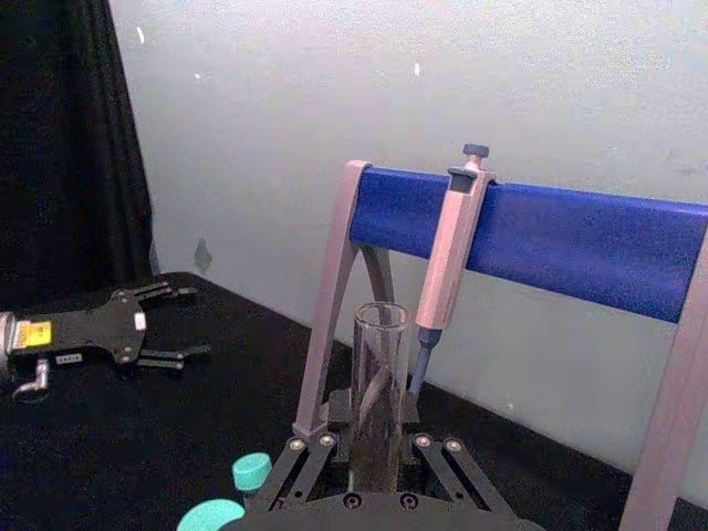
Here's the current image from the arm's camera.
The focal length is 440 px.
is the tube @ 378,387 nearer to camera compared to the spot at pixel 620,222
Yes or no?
Yes.

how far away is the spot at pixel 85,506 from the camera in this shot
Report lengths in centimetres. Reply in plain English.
The spot at pixel 85,506 sits 35.8 cm from the camera.

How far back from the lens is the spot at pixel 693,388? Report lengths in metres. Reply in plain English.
The z-distance from the camera to the spot at pixel 693,388 is 0.236 m.

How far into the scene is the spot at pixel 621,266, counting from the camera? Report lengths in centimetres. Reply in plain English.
Seen from the camera, the spot at pixel 621,266 lies at a depth of 26.2 cm.

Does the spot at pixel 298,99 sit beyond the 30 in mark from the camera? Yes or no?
No.

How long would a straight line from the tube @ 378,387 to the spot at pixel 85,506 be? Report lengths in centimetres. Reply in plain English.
The distance separating the tube @ 378,387 and the spot at pixel 85,506 is roughly 36.3 cm.

